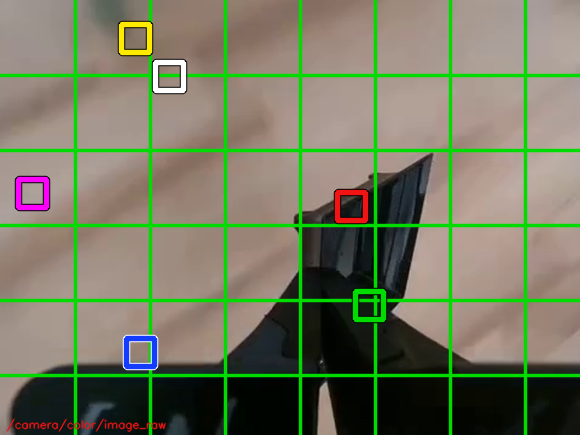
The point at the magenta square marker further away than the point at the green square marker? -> yes
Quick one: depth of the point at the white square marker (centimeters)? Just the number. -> 23.0
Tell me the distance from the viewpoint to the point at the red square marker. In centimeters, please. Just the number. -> 12.1
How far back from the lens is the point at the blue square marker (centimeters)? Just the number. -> 23.1
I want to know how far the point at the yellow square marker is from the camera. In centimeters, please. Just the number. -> 22.5
